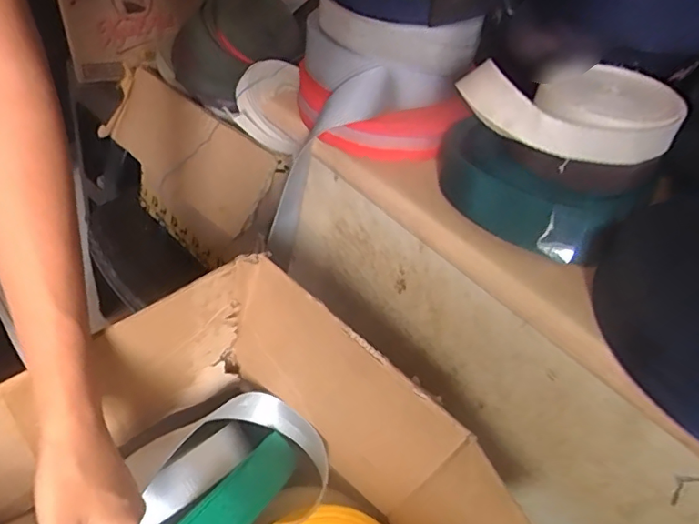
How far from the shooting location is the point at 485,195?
393 millimetres

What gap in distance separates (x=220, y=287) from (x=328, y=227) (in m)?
0.145

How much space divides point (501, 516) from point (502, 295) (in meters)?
0.157

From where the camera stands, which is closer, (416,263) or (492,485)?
(492,485)

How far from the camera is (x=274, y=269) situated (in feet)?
1.522

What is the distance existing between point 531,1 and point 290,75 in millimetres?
404

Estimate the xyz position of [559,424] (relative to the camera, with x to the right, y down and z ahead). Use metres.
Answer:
(0.156, 0.121, 0.420)

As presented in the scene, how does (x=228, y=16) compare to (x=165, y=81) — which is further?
(x=165, y=81)

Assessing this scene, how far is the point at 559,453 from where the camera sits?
1.427 feet

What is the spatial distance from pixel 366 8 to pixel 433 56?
65mm

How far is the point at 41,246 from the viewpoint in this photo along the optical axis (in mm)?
321

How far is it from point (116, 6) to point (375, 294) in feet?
2.753

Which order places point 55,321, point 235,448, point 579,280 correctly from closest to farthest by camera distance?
point 55,321
point 579,280
point 235,448

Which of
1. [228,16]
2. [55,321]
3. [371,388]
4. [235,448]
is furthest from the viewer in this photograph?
[228,16]

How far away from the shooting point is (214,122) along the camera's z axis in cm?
78.4

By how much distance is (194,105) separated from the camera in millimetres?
815

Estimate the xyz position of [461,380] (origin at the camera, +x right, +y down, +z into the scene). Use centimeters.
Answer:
(10.0, 10.7, 49.8)

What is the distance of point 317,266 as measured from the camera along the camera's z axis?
59.8 cm

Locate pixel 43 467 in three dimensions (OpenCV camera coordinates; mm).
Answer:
(-194, 130, 329)

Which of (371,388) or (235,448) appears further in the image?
(235,448)

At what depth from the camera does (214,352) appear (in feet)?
1.704

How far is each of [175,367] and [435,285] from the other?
248 millimetres

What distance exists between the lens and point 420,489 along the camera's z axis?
0.462 metres
